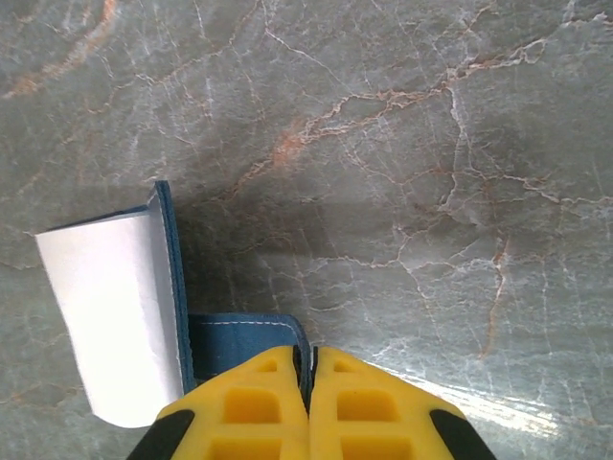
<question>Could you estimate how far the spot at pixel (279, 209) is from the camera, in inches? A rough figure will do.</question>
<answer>Around 6 in.</answer>
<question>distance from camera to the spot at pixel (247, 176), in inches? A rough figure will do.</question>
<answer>Around 6 in.</answer>
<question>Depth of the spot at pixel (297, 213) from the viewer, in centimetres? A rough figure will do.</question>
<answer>Around 15 cm.</answer>
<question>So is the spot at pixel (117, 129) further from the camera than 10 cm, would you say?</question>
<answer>Yes.</answer>
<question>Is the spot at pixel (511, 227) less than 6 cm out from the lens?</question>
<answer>No.</answer>
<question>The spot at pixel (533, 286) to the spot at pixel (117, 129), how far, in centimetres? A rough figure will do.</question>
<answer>Around 19 cm.</answer>
